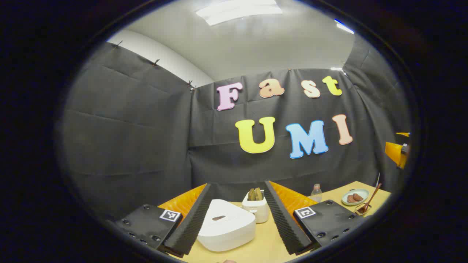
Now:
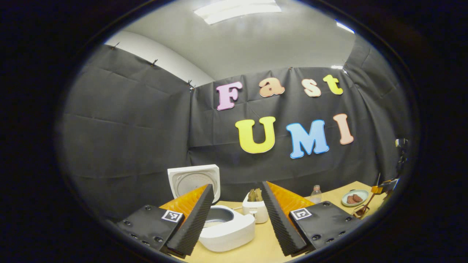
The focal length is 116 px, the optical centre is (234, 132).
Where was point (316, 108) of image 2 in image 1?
[315, 109]
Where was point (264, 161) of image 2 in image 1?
[263, 161]
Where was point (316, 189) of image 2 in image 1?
[316, 188]
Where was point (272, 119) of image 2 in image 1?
[272, 119]
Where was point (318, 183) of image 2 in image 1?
[318, 182]
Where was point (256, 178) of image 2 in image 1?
[256, 177]
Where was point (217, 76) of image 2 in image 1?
[217, 77]
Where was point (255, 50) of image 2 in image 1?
[256, 52]
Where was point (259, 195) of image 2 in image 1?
[259, 194]
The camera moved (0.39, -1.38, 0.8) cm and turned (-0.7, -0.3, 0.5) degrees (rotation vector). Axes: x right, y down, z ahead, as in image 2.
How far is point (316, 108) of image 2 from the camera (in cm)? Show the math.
In image 1: (315, 109)
Lens distortion: too large to triangulate
Depth ≈ 84.0 cm
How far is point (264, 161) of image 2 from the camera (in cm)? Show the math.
In image 1: (263, 161)
Lens distortion: too large to triangulate
Depth ≈ 91.0 cm
